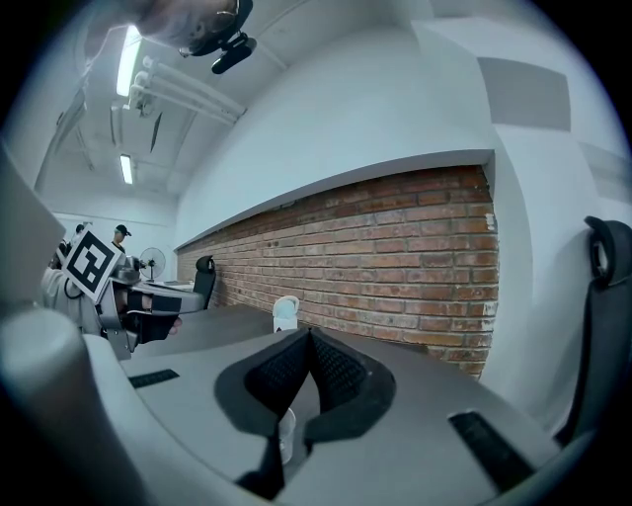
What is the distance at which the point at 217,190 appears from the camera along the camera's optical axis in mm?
1202

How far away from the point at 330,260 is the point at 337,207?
0.833ft

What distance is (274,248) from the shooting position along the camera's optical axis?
0.910 meters

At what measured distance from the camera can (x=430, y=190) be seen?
461 millimetres

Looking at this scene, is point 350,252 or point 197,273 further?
point 197,273

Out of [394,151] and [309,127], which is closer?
[394,151]

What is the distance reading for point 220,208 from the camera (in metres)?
1.114

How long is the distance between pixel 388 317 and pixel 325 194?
2.072 ft

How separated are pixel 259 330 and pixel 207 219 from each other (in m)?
1.249

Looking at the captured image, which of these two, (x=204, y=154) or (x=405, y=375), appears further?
(x=204, y=154)

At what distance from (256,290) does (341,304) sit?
0.635 m

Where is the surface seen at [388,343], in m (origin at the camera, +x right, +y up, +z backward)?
(0.282, -0.339, -0.490)

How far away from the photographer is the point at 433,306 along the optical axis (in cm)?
44.1

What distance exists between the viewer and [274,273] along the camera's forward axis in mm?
897

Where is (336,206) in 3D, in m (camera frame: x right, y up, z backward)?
(0.101, 0.232, -0.686)

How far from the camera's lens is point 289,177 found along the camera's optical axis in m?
0.676

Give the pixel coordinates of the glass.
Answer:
(285,436)

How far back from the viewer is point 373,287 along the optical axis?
0.571 meters
